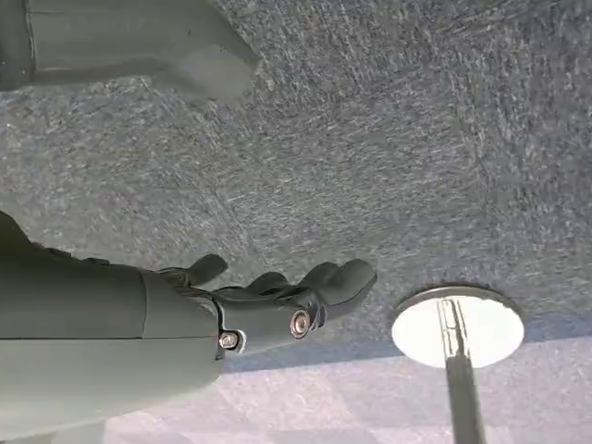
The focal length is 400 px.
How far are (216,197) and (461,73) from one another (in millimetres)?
502

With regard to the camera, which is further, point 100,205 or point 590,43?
point 100,205

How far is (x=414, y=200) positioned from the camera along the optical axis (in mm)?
794

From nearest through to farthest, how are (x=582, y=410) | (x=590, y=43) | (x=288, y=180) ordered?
(x=590, y=43), (x=288, y=180), (x=582, y=410)

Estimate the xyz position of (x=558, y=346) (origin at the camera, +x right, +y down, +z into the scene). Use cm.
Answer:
(64.0, 30.6, 102.5)

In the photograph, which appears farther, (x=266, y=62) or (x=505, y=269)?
(x=505, y=269)

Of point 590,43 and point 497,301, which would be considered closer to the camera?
point 590,43

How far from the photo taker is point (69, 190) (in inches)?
34.67

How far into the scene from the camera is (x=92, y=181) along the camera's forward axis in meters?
0.856

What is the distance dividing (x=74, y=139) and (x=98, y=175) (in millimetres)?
90

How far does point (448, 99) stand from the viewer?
66.0cm

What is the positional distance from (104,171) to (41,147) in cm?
14.2

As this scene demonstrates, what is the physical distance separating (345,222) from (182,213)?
1.179 ft

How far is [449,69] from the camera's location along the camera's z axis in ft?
2.069

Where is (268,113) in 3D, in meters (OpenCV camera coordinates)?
(-0.050, -0.192, 0.708)

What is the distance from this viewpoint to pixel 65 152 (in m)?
0.812

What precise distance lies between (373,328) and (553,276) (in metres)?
0.422

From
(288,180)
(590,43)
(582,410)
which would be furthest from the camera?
(582,410)

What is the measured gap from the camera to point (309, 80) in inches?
26.09

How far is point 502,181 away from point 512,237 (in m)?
0.140

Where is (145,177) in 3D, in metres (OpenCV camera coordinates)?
(-0.321, -0.096, 0.831)

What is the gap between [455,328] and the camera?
0.951 m

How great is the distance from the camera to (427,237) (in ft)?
2.786
